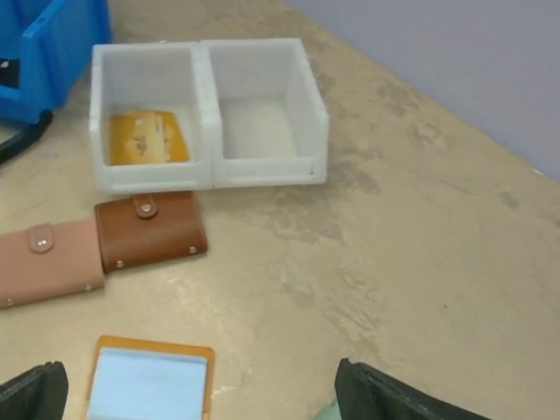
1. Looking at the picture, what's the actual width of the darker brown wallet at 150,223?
Around 10.3 cm.
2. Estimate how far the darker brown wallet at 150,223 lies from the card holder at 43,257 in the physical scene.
Around 10.9 cm.
